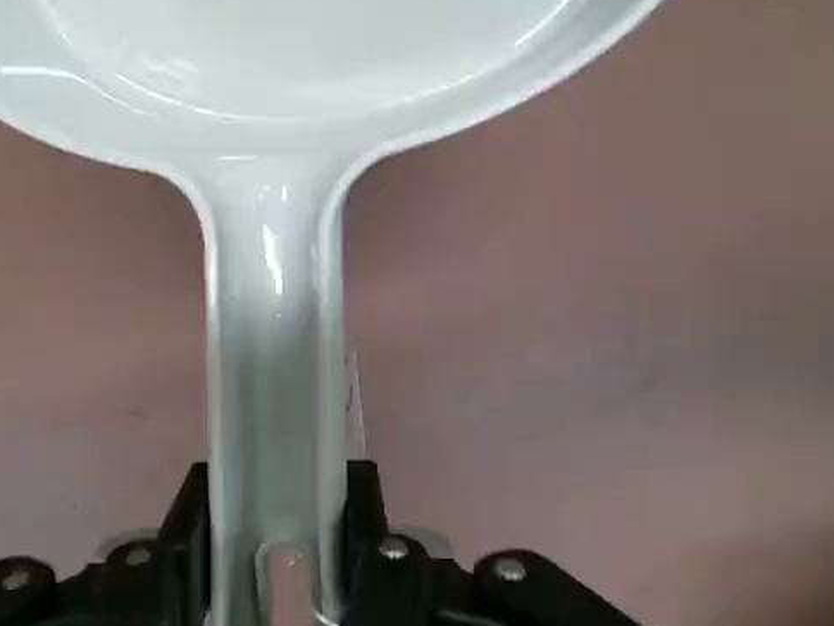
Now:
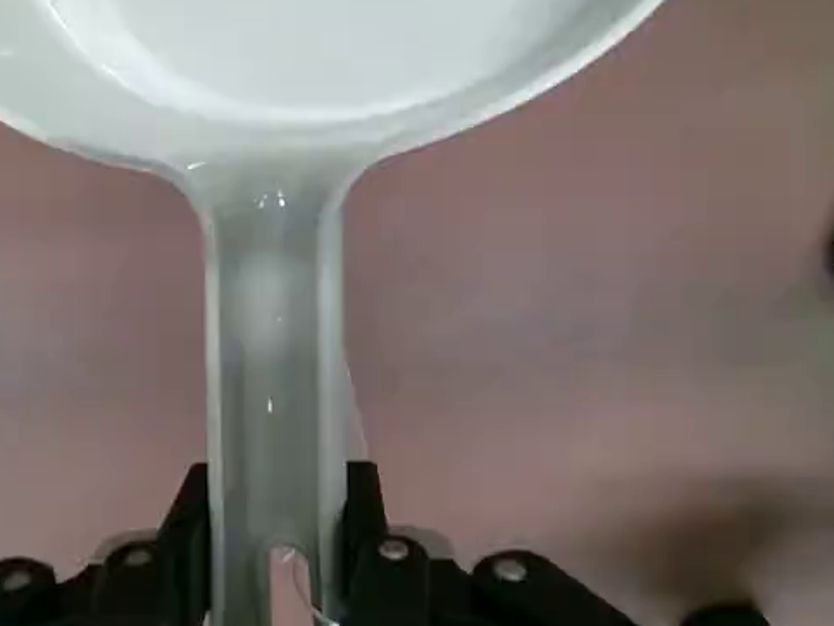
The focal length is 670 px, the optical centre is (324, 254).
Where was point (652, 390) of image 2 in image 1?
[751, 432]
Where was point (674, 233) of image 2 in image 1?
[740, 238]
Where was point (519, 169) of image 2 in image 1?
[561, 187]
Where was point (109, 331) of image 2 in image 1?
[131, 436]
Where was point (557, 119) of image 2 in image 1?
[592, 126]
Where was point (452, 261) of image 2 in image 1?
[503, 302]
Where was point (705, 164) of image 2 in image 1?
[758, 156]
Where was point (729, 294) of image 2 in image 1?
[815, 302]
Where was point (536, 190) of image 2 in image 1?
[583, 208]
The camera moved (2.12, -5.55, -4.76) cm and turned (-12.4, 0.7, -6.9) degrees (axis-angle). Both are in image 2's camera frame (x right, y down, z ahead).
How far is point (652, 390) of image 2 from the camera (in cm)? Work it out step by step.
Match in image 1: (751, 432)
Lens distortion: small
With the camera's turn undone = (751, 432) rotated by (12.4, -0.7, 6.9) degrees = (708, 329)
Disparity in y = 329 − 390 = -61 px
Pixels from centre = 329 − 254 = 75 px
Depth = (focal length × move down − pixels from centre × move ahead) ÷ disparity = (670 × (-5.55) − 75 × (-4.76)) ÷ (-61) = (-3718.5 − (-357)) ÷ (-61) = -3361.5 ÷ (-61) = 55.1 cm
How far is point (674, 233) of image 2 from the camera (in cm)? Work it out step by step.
Match in image 1: (740, 238)
Lens distortion: small
With the camera's turn undone = (740, 238) rotated by (12.4, -0.7, 6.9) degrees = (745, 142)
Disparity in y = 142 − 233 = -91 px
Pixels from centre = 142 − 254 = -112 px
Depth = (focal length × move down − pixels from centre × move ahead) ÷ disparity = (670 × (-5.55) − (-112) × (-4.76)) ÷ (-91) = (-3718.5 − 533.12) ÷ (-91) = -4251.62 ÷ (-91) = 46.7 cm
